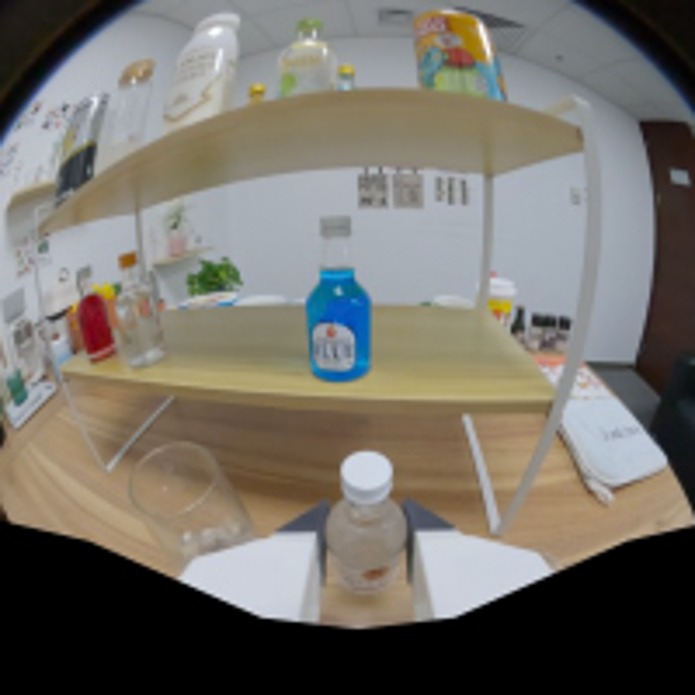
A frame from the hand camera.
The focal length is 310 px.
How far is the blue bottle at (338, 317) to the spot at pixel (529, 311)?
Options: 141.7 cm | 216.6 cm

216.6 cm

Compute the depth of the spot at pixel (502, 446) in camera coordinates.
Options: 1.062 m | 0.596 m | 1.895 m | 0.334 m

0.334 m

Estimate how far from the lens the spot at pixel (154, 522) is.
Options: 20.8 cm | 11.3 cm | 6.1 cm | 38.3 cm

11.3 cm

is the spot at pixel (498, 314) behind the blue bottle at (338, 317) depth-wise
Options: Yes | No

Yes

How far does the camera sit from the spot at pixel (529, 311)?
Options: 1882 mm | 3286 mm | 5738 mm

1882 mm

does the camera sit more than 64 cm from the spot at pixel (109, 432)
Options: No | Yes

No

